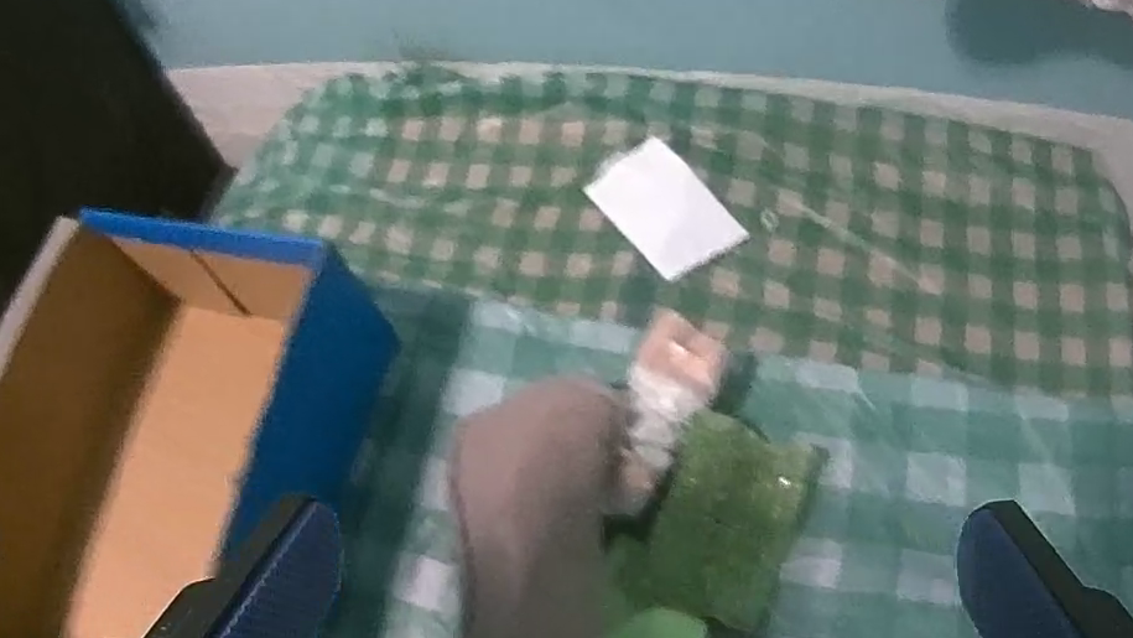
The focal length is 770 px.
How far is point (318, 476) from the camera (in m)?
0.390
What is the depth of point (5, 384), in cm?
36.1
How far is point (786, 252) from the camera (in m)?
0.887
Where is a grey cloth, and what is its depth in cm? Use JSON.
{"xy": [535, 461], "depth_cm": 37.5}
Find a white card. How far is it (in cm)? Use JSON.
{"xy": [651, 192], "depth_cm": 93.0}
